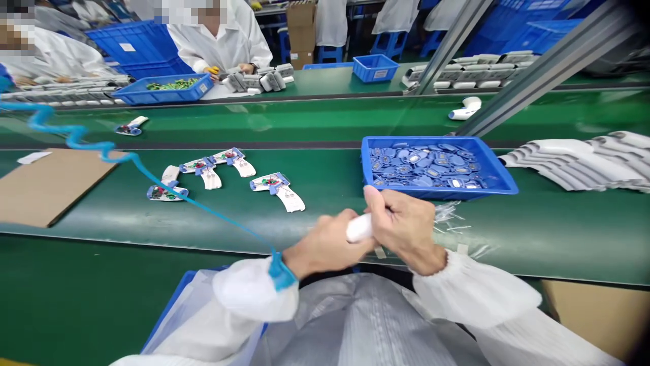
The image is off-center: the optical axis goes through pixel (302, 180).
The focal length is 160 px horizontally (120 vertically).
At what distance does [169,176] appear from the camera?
0.434 meters

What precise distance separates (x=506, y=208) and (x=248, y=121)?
135.9 cm

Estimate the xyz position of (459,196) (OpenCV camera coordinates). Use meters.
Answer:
(0.319, 0.044, 0.322)

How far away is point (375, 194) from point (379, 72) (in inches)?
29.45

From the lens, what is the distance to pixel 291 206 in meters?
0.348

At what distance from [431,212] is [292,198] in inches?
9.71

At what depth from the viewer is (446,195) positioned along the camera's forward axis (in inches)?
12.65

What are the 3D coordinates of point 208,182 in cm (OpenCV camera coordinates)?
(-24.8, 0.7, 41.4)

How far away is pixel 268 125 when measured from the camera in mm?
1200

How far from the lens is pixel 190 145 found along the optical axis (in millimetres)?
1058

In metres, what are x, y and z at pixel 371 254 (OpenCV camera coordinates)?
(0.125, 0.181, 0.290)

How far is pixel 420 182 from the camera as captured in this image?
1.037 ft

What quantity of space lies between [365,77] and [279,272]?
35.11 inches

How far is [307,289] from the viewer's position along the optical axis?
15.39 inches

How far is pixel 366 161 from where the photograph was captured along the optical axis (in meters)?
0.336

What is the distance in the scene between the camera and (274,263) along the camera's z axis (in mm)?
197
